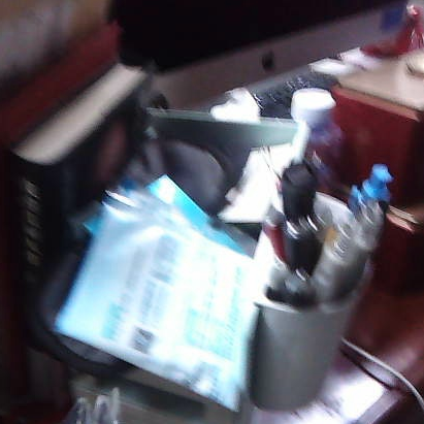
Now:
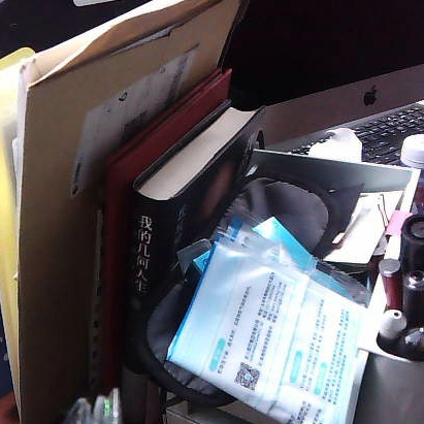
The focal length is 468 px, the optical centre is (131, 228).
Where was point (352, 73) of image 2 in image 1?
[249, 35]
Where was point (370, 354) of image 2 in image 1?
[260, 307]
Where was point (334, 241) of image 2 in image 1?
[228, 199]
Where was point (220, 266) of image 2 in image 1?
[112, 231]
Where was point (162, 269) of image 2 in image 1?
[53, 238]
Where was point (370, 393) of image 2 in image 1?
[263, 345]
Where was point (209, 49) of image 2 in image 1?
out of view
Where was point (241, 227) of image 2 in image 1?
[135, 189]
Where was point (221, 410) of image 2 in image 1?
[127, 378]
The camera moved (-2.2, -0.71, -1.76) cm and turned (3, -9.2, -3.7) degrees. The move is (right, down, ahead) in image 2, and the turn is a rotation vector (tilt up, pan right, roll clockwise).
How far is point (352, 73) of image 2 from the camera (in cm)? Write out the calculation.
In image 1: (249, 35)
Lens distortion: small
Corrected for the turn = (249, 35) rotated by (-3, 9.2, 3.7) degrees = (342, 64)
Disparity in x = 342 - 352 = -10 px
Pixels from centre = 342 - 131 = 211 px
Depth = (focal length * move right - pixels from centre * move ahead) / disparity = (468 * (-2.2) - 211 * (-1.76)) / (-10) = (-1029.6 - (-371.36)) / (-10) = -658.24 / (-10) = 65.8 cm
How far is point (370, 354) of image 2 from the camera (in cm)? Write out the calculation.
In image 1: (260, 307)
Lens distortion: small
Corrected for the turn = (260, 307) rotated by (-3, 9.2, 3.7) degrees = (341, 349)
Disparity in x = 341 - 370 = -29 px
Pixels from centre = 341 - 131 = 210 px
Depth = (focal length * move right - pixels from centre * move ahead) / disparity = (468 * (-2.2) - 210 * (-1.76)) / (-29) = (-1029.6 - (-369.6)) / (-29) = -660 / (-29) = 22.8 cm
